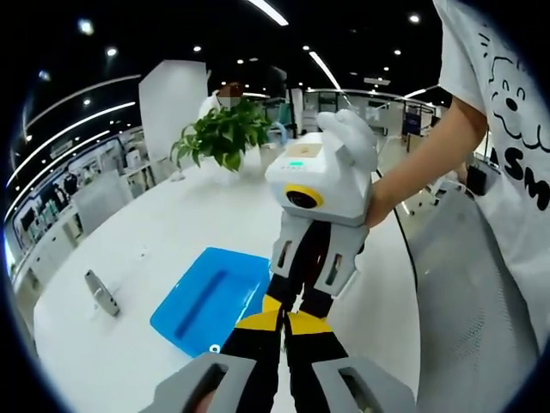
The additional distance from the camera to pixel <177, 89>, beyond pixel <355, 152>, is 196.9 centimetres.
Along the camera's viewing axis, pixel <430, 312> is 19.5 centimetres out.
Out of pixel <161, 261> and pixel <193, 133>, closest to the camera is pixel <161, 261>.
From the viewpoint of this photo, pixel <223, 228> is 42.9 centimetres away.
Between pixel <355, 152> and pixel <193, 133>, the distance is 66.4 centimetres.
